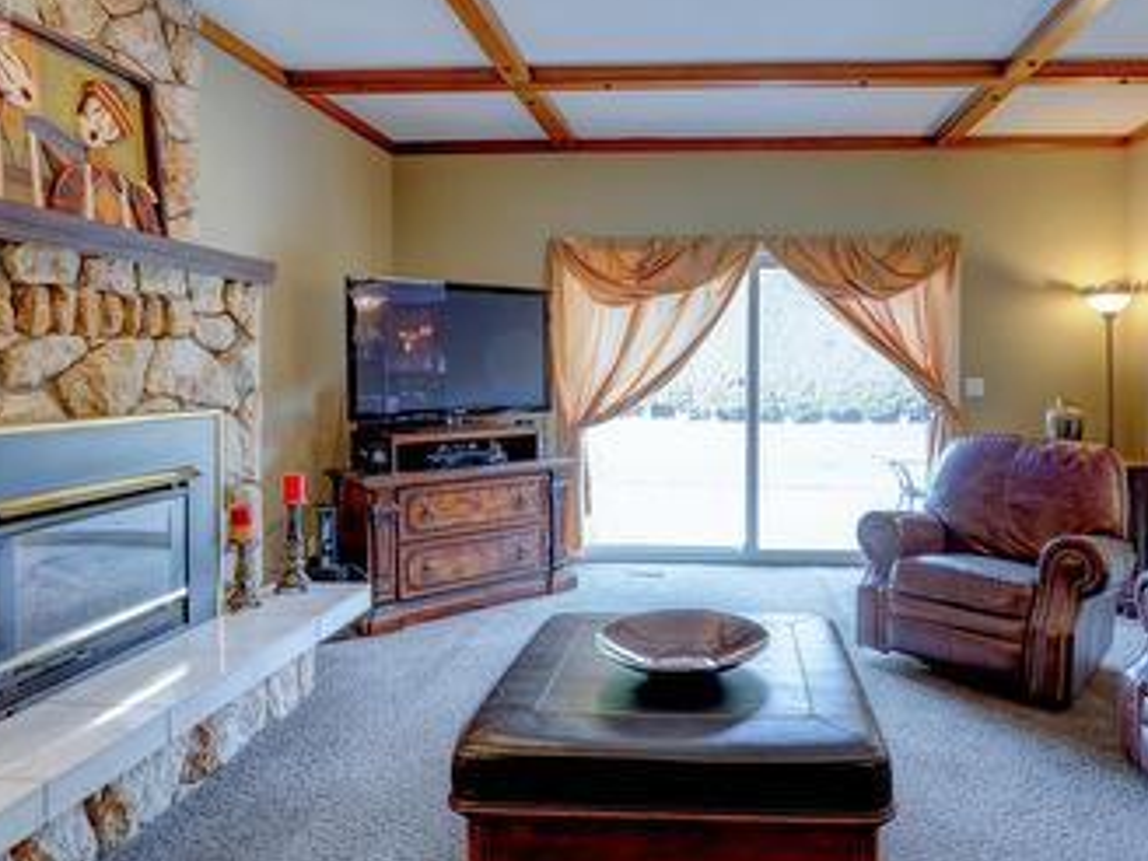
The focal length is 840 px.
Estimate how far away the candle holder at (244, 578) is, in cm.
304.7
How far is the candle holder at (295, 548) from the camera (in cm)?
323.8
